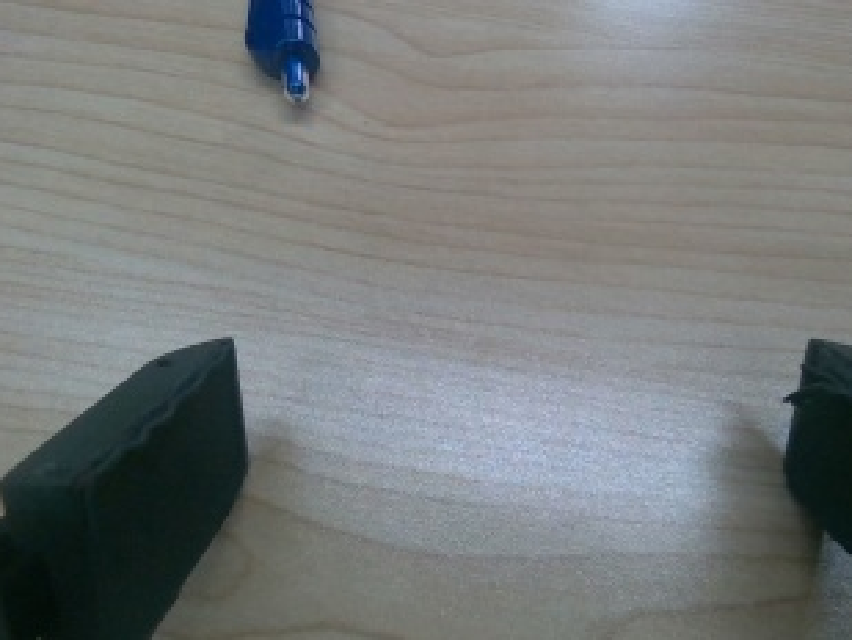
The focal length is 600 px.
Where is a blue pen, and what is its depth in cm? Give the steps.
Location: (293, 53)
Opposite edges: (249, 52), (315, 52)
Size in the image = 315 − 249 = 66 px
Actual size ≈ 1.5 cm
Distance = focal length × actual size / size in the image = 600 × 1.5 / 66 = 13.6 cm
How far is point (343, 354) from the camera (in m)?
0.11
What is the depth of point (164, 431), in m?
0.07
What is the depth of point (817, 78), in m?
0.14
